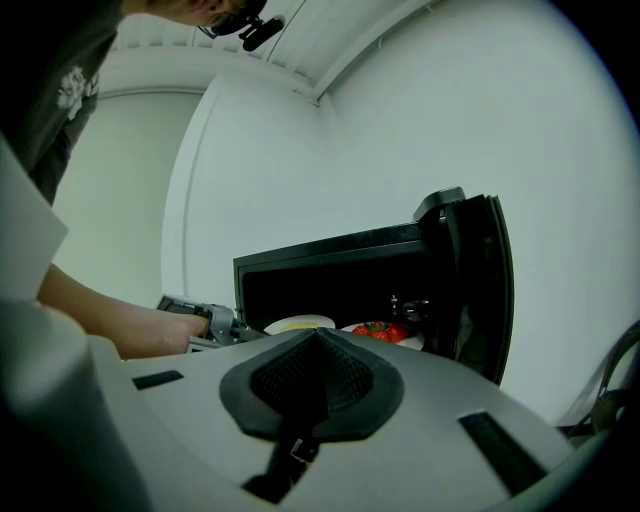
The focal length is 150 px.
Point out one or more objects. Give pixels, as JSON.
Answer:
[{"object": "strawberries", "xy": [379, 333]}, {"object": "yellow plate", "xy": [299, 323]}]

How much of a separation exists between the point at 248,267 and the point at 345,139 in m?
1.17

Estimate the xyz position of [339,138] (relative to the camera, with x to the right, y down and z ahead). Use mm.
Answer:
(161, -900, 998)

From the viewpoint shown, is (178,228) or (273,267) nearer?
(273,267)

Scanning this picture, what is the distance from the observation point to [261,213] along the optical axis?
2.377 ft

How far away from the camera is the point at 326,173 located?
3.301ft

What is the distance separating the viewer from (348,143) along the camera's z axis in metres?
0.95

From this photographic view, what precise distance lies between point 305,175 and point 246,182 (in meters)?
0.38

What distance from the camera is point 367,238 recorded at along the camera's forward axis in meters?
0.17

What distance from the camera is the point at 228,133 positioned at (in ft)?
2.13

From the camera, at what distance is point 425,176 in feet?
2.05

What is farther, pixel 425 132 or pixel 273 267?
pixel 425 132

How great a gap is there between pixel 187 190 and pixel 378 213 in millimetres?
1004

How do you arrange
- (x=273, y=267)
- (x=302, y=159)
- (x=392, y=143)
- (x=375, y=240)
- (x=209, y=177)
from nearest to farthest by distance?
(x=375, y=240) < (x=273, y=267) < (x=209, y=177) < (x=392, y=143) < (x=302, y=159)

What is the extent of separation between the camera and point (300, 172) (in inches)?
34.84

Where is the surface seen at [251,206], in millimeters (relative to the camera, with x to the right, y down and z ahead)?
(-335, -240, 699)

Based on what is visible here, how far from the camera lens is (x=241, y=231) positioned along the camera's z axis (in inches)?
26.06

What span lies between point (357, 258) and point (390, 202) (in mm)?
771
